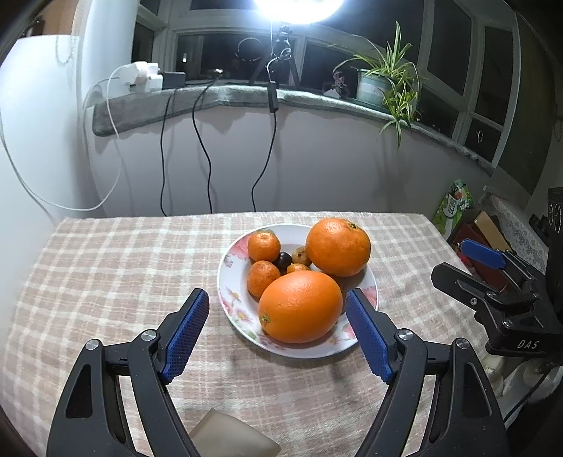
- How distant is the dark plum-like fruit @ <282, 261> from the floral plate @ <229, 260> in cm? Answer in JSON.
- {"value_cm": 6.1}
- Give me the range from the camera to the bench @ <105, 281>. Use cm. Answer in JSON.
- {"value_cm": 20.7}
- What distance separates pixel <238, 116> from the camera in cm? Answer in JSON.
- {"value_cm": 40.2}
- Please report the distance between the lens and pixel <218, 147>. Use cm. Answer in JSON.
- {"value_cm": 43.7}
- Tell me the distance from the camera to the grey sill @ <218, 98>. Use cm. Answer in JSON.
- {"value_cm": 35.3}
- I want to know how far the dark plum-like fruit @ <282, 261> is from the camera. Use cm. Answer in JSON.
- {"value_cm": 25.0}
- Camera distance of pixel <356, 118> in cm? Answer in JSON.
- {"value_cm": 44.4}
